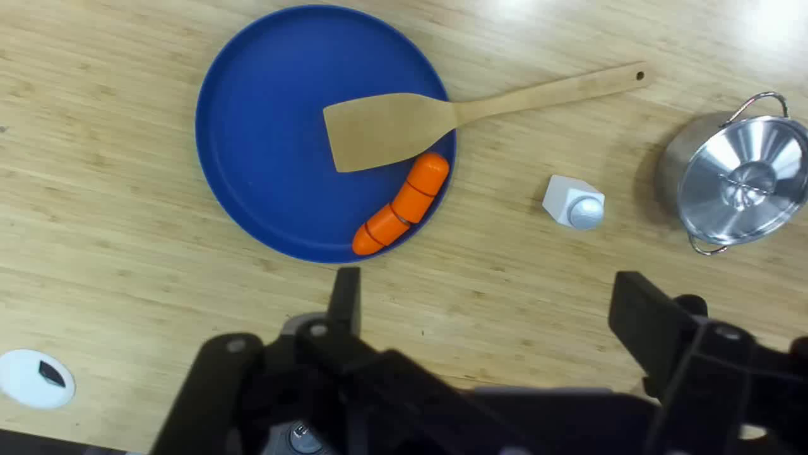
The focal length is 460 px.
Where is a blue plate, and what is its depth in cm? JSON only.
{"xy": [271, 146], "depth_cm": 45.7}
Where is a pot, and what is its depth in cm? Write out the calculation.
Position in the image: (731, 179)
Edges: (713, 113), (764, 236)
Span in pixels = sqrt((764 - 713)**2 + (236 - 113)**2) = 133 px
Actual span ~ 12.5 cm
Depth = focal length * actual span / span in pixels = 460 * 12.5 / 133 = 43.2 cm
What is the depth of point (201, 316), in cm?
54.4
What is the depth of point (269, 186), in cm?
47.5
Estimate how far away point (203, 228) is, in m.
0.498
